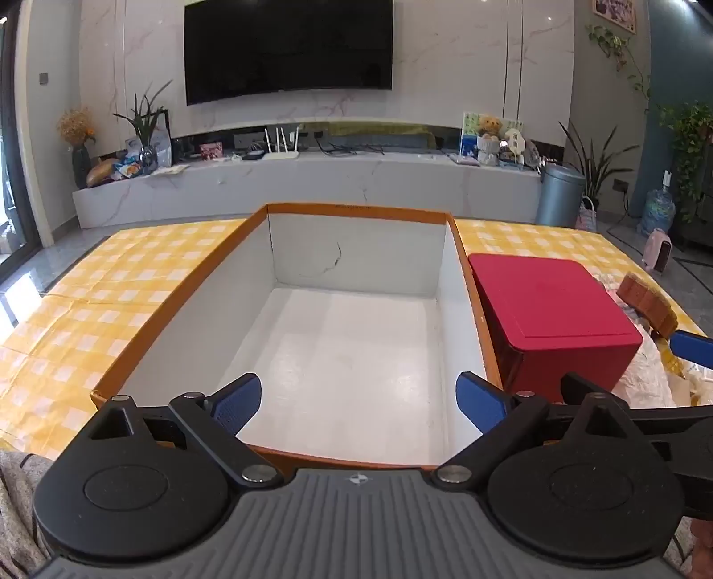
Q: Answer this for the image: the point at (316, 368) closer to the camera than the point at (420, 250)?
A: yes
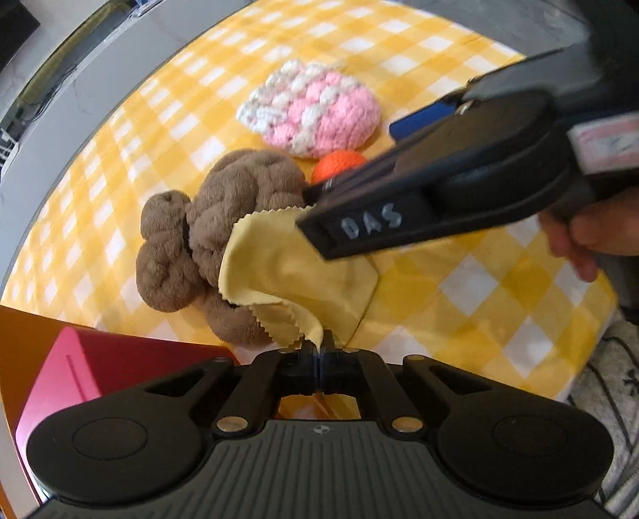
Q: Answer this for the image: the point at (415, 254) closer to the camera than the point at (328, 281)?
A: no
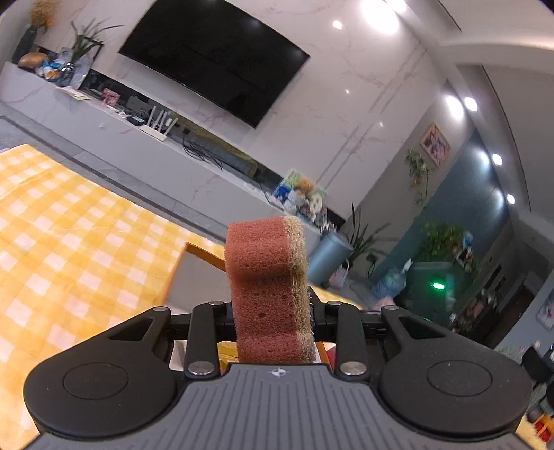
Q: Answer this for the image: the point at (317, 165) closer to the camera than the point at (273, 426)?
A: no
